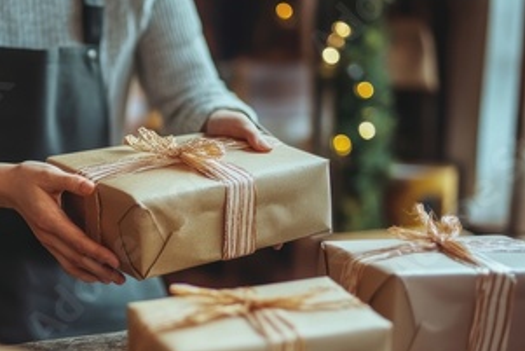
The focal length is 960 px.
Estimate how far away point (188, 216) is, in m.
1.278
